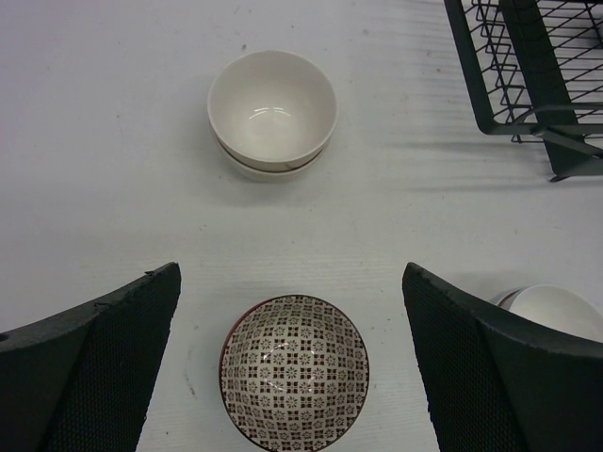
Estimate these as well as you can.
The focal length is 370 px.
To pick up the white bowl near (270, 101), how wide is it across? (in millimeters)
117
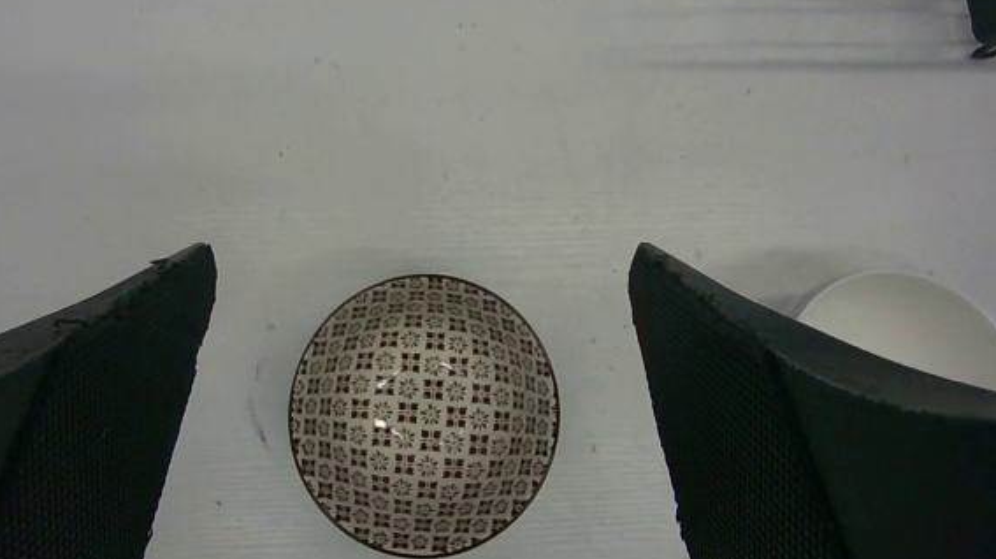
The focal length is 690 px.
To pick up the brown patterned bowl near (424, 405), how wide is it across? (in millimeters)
115
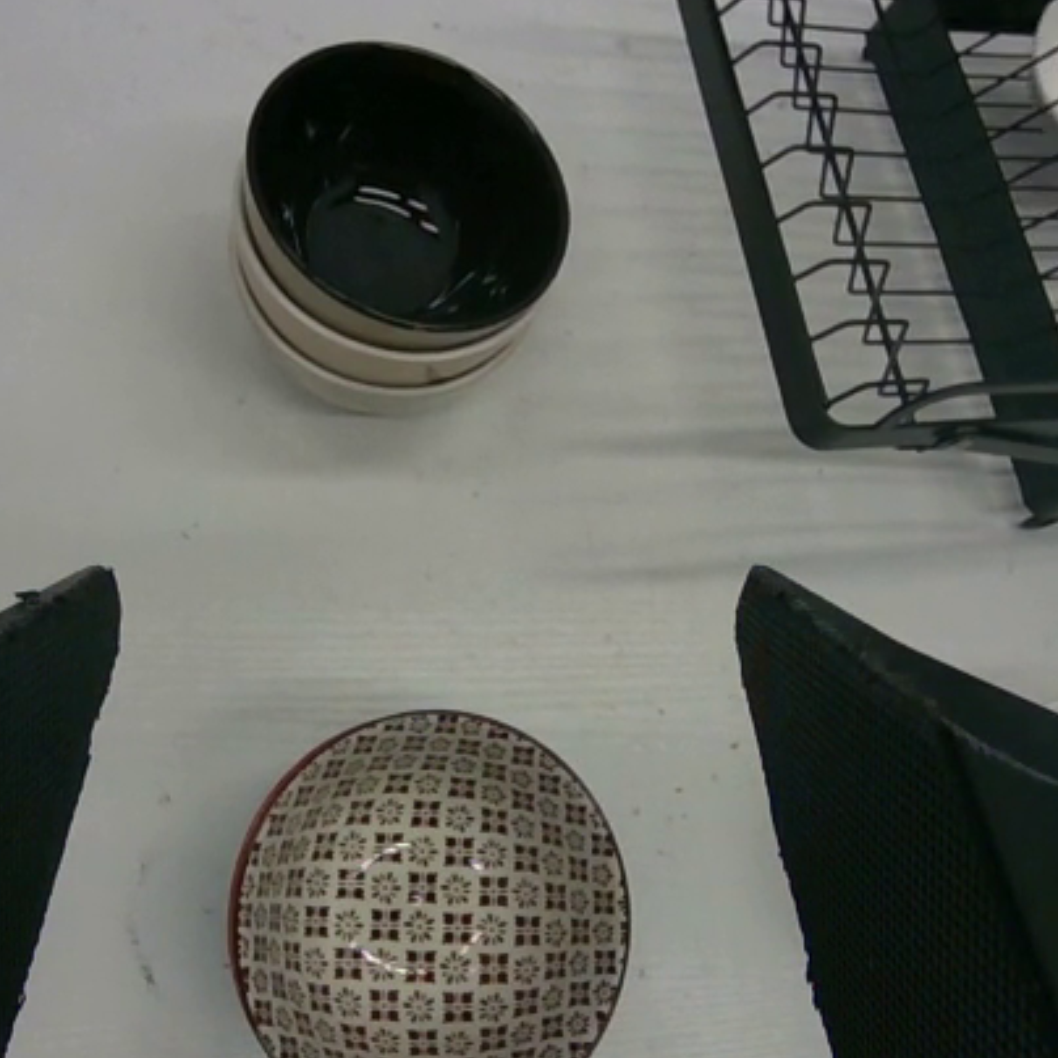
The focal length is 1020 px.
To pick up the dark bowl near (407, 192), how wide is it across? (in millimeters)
113
